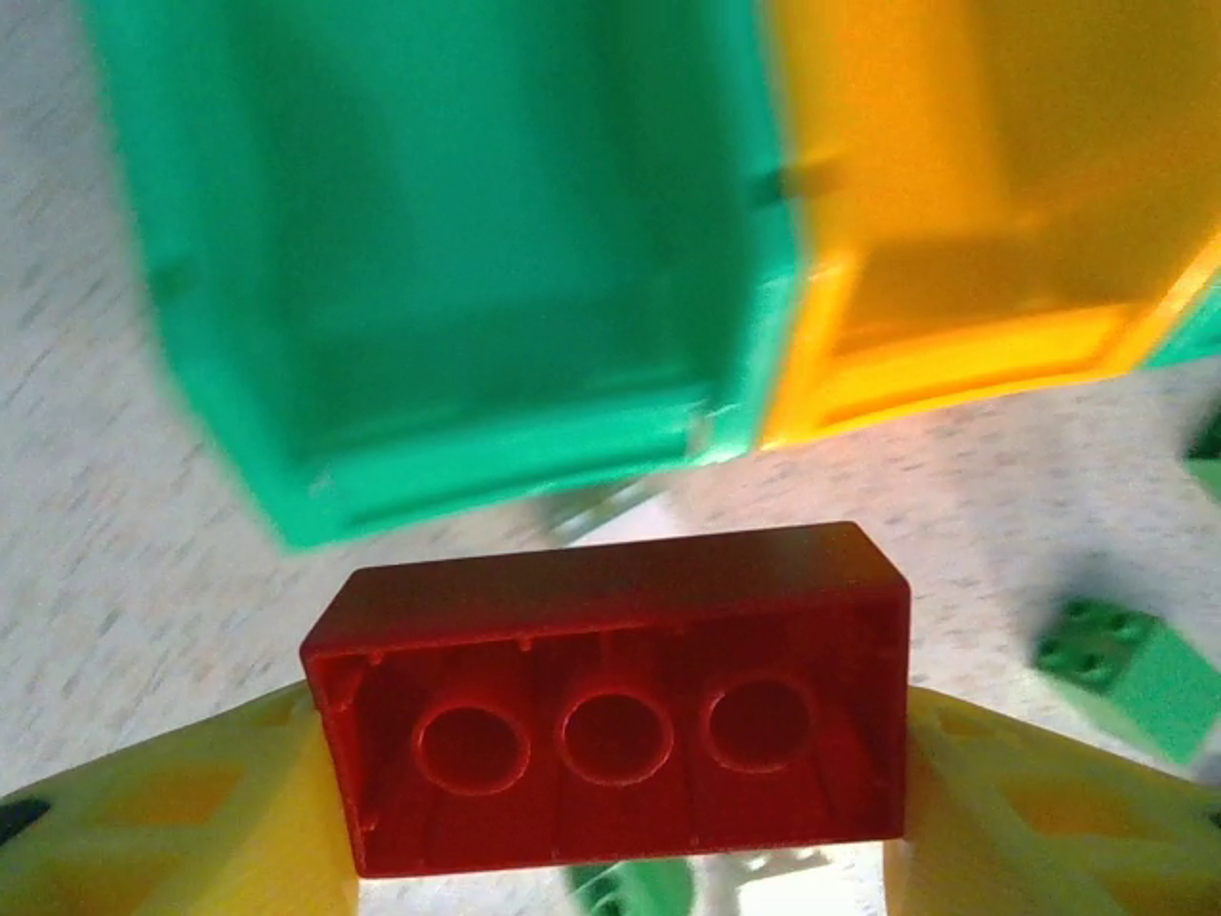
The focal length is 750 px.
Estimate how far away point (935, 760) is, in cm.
7.4
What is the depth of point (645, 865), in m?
0.202
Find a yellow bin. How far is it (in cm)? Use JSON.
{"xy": [1006, 170], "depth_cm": 23.4}
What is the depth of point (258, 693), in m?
0.205
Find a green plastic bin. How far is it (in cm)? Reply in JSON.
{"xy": [472, 252], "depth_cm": 20.9}
